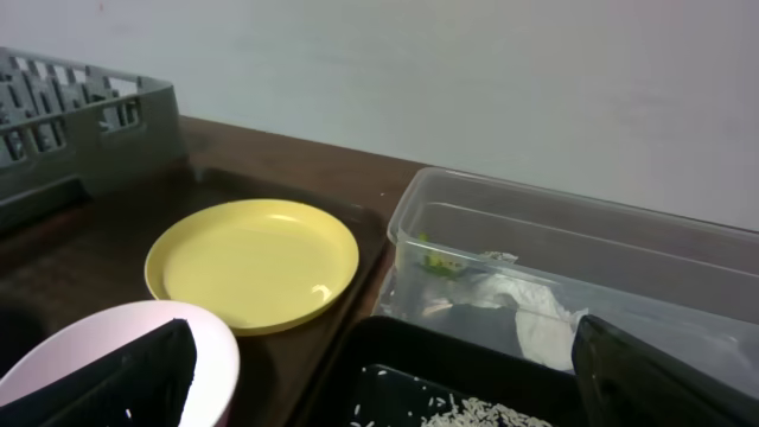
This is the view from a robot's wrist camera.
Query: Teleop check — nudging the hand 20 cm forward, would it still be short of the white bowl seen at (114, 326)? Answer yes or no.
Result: no
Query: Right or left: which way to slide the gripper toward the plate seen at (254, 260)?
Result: left
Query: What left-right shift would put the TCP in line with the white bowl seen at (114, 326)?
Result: left: 17 cm
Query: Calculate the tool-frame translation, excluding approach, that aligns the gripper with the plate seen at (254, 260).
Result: left: 12 cm, down: 12 cm
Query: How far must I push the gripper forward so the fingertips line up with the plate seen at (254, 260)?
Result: 24 cm
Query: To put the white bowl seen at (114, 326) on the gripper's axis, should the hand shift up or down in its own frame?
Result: down
